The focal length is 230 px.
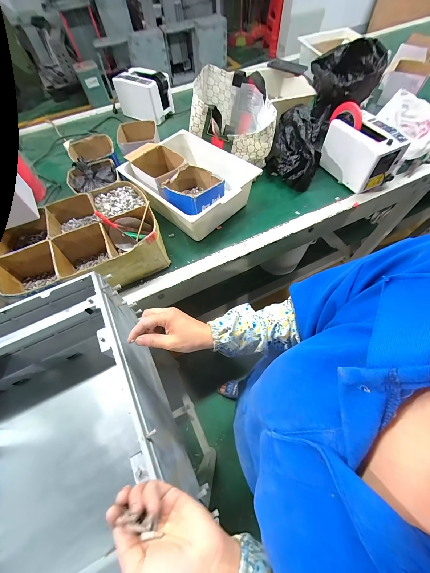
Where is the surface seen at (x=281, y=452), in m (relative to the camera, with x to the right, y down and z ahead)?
(0.062, 0.155, 0.211)

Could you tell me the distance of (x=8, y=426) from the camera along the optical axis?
49.8 cm

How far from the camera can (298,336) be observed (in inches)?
14.25

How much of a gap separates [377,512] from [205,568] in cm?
15.4

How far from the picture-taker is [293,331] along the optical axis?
0.36 m

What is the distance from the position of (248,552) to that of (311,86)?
1.30 m

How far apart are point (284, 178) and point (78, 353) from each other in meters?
0.82

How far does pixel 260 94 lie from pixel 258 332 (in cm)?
79.9

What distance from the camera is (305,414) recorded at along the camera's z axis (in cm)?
20.8

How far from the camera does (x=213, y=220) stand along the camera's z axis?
26.86 inches

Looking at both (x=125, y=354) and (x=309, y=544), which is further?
(x=125, y=354)

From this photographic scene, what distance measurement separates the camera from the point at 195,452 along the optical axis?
108.6 centimetres

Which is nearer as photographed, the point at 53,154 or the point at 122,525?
the point at 122,525

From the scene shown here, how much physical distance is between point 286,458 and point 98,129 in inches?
56.70

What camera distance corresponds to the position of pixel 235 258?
66.0 cm

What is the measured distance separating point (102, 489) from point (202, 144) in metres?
0.96

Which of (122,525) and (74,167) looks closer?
(122,525)

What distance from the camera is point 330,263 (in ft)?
4.56

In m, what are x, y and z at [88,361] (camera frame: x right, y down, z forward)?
(-0.322, 0.190, 0.576)

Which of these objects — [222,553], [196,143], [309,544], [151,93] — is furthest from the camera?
[151,93]

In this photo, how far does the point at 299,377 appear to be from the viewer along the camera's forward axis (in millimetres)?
231

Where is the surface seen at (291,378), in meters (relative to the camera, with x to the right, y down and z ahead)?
(0.081, 0.097, 0.238)

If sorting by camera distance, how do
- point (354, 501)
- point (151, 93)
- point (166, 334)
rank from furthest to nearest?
point (151, 93) > point (166, 334) > point (354, 501)
